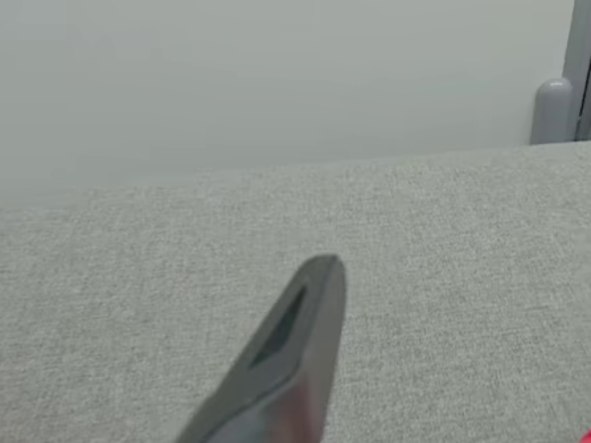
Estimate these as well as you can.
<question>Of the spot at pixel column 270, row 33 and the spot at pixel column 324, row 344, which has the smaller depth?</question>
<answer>The spot at pixel column 324, row 344 is closest.</answer>
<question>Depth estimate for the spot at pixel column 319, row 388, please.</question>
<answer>That's 3.5 inches.</answer>
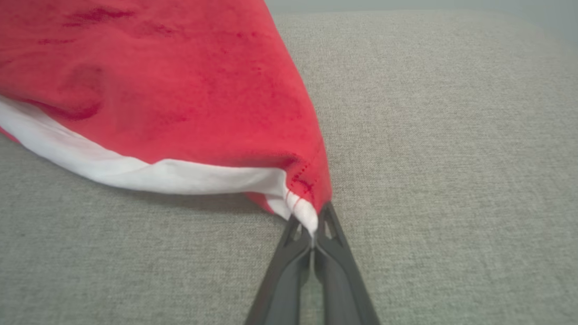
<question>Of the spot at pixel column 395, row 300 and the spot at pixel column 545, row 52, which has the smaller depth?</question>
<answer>The spot at pixel column 395, row 300 is closest.</answer>
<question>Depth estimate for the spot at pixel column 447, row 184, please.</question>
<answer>That's 4.9 inches.</answer>
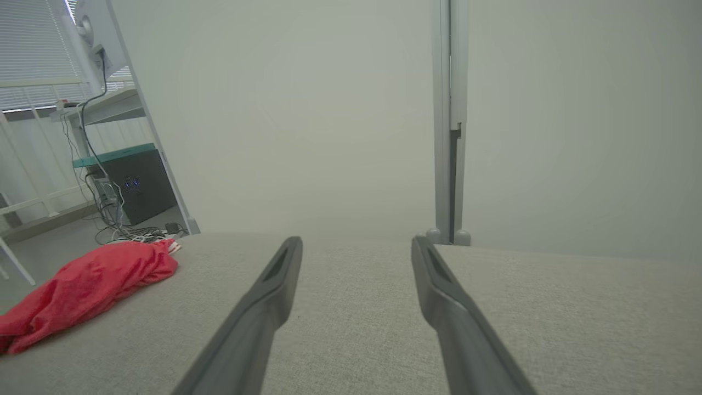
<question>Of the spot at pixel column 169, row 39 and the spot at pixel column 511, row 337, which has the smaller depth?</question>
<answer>The spot at pixel column 511, row 337 is closest.</answer>
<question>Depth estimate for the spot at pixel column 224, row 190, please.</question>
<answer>That's 37.3 inches.</answer>
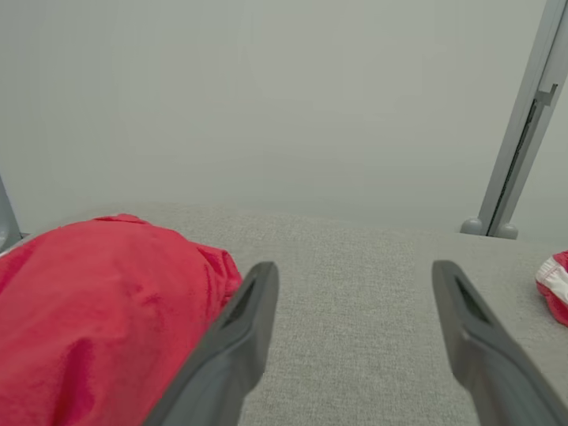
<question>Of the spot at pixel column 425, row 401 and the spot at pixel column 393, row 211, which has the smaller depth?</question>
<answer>The spot at pixel column 425, row 401 is closest.</answer>
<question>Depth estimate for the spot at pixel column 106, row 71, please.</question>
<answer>That's 28.3 inches.</answer>
